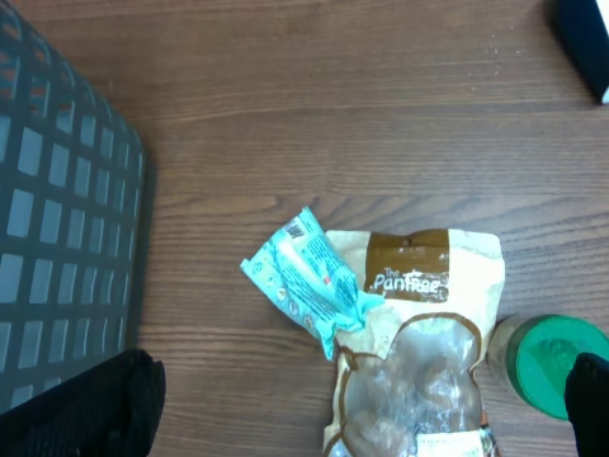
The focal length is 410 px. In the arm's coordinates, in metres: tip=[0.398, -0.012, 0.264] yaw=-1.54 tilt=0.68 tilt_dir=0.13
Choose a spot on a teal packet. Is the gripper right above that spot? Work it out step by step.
Teal packet: at (297, 271)
Where the gripper would land: (375, 337)
Offset right in the picture ≈ -0.063 m
Offset up in the picture ≈ 0.051 m
Picture right, in the arm's axes = (cos(yaw), sin(yaw)) = (cos(-1.54), sin(-1.54)) = (0.031, -1.000)
Picture up, in the arm's axes = (-sin(yaw), cos(yaw)) = (1.000, 0.031)
Move = offset right · picture right + offset up · picture up = -0.063 · (0.031, -1.000) + 0.051 · (1.000, 0.031) = (0.049, 0.065) m
Target = tip + move = (0.398, -0.012) + (0.049, 0.065) = (0.447, 0.053) m
Length of the move = √(0.049² + 0.065²) = 0.081 m
Lined up (within 0.02 m)? 0.081 ≥ 0.02, so no
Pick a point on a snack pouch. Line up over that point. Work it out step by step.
Snack pouch: at (407, 401)
Where the gripper would land: (375, 337)
Offset right in the picture ≈ 0.025 m
Offset up in the picture ≈ -0.048 m
Picture right, in the arm's axes = (cos(yaw), sin(yaw)) = (cos(-1.54), sin(-1.54)) = (0.031, -1.000)
Picture up, in the arm's axes = (-sin(yaw), cos(yaw)) = (1.000, 0.031)
Move = offset right · picture right + offset up · picture up = 0.025 · (0.031, -1.000) + (-0.048) · (1.000, 0.031) = (-0.047, -0.026) m
Target = tip + move = (0.398, -0.012) + (-0.047, -0.026) = (0.351, -0.038) m
Length of the move = √((-0.047)² + (-0.026)²) = 0.054 m
Lined up to begin with (within 0.02 m)? 0.054 ≥ 0.02, so no
